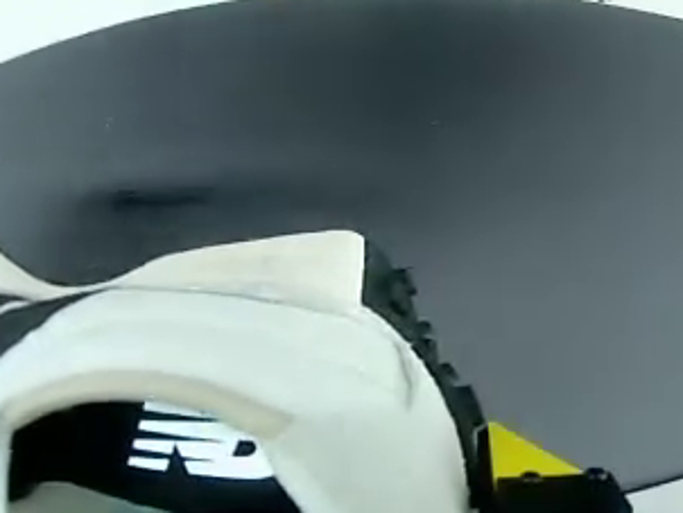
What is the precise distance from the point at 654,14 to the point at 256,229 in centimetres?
33.4

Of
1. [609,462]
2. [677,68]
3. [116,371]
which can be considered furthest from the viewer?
[609,462]

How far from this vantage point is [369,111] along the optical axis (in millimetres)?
301

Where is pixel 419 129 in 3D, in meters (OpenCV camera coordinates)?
(0.049, -0.083, 0.299)

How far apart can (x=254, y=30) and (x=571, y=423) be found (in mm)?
370

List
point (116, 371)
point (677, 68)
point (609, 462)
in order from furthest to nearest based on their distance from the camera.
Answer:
1. point (609, 462)
2. point (677, 68)
3. point (116, 371)

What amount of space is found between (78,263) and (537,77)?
1.206ft

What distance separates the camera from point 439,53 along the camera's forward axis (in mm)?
291

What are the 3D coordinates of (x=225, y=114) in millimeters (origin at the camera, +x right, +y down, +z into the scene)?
(-83, -96, 311)

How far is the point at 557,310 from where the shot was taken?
305mm

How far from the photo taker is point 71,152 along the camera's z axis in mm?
328

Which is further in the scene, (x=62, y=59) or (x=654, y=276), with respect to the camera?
(x=62, y=59)

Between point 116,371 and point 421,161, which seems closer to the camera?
point 116,371

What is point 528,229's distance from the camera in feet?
0.985

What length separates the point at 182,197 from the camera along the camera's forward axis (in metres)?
0.322

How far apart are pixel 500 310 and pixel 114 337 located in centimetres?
26.9

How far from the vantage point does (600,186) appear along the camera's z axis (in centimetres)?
29.0

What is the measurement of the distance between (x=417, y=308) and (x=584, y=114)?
178 millimetres

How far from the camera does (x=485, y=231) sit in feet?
0.995

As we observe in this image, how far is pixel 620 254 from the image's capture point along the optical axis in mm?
295

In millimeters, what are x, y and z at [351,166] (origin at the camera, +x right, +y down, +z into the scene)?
(6, -59, 307)

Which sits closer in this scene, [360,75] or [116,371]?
[116,371]

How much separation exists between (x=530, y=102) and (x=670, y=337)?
0.212 m
